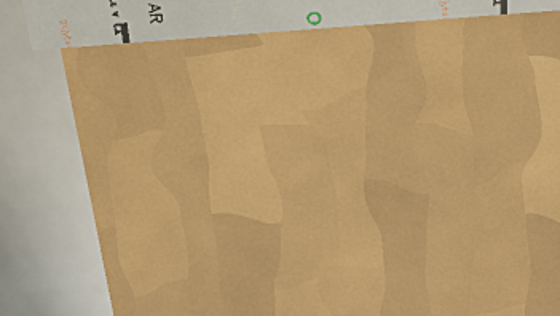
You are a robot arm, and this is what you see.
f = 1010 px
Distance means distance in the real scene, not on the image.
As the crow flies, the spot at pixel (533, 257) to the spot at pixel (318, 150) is 8.4 cm.
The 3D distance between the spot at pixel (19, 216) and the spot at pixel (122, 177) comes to 3.9 cm.
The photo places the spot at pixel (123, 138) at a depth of 33.2 cm.
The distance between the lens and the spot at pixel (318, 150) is 33.3 cm.
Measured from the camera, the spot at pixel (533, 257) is 34.7 cm away.
